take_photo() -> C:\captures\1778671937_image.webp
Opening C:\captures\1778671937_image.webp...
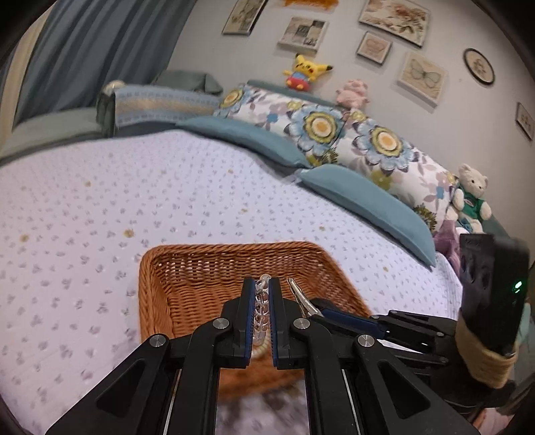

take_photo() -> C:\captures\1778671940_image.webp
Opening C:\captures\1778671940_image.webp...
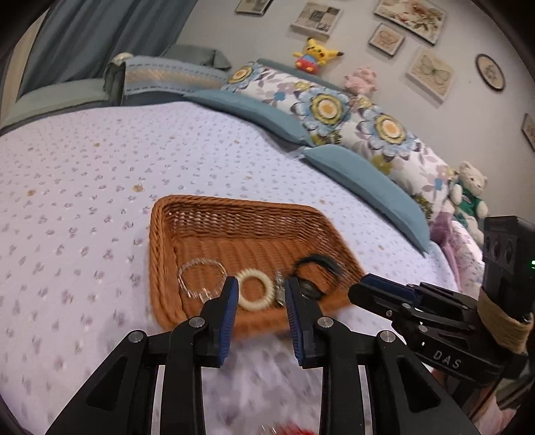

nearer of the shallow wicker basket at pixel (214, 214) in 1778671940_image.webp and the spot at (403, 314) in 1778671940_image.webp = The spot at (403, 314) in 1778671940_image.webp
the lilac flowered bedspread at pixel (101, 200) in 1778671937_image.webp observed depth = 33 centimetres
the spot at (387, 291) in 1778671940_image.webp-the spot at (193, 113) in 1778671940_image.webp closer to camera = The spot at (387, 291) in 1778671940_image.webp
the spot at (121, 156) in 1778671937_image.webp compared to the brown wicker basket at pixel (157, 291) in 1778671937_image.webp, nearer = The brown wicker basket at pixel (157, 291) in 1778671937_image.webp
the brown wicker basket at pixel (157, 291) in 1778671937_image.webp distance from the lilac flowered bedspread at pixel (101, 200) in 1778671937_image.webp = 28 centimetres
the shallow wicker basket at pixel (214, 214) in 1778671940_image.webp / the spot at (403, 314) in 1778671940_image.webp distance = 26 centimetres
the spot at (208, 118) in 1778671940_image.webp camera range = 74 centimetres
